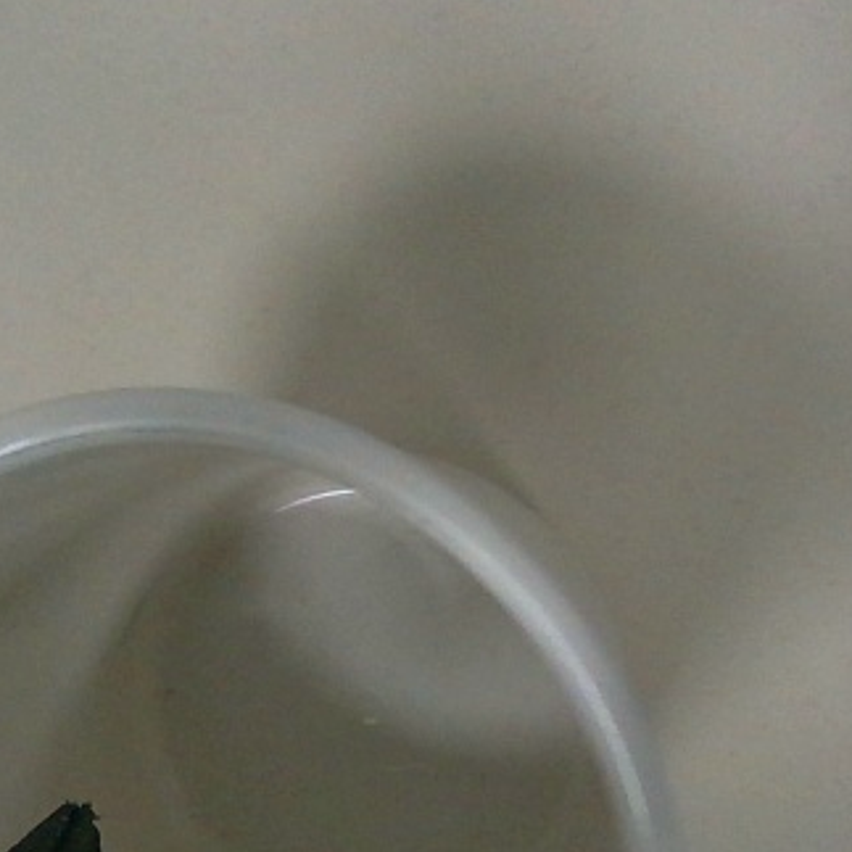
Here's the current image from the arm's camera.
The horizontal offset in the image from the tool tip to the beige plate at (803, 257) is 5.4 cm right.
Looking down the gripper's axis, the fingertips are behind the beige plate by 8.8 cm.
